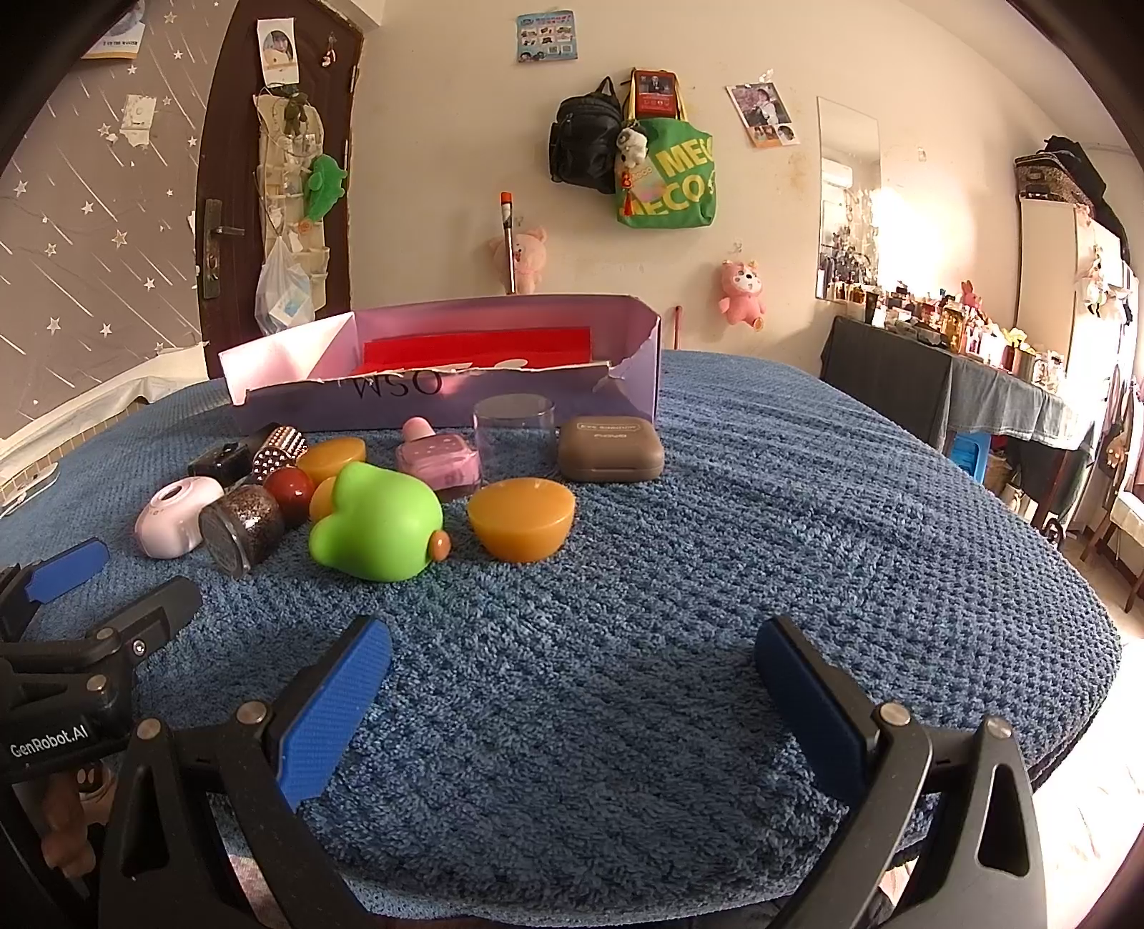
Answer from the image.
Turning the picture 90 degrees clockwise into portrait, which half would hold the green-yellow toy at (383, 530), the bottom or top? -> top
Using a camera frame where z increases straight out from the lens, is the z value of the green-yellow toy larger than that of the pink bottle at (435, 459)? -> no
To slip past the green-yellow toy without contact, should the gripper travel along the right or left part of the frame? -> right
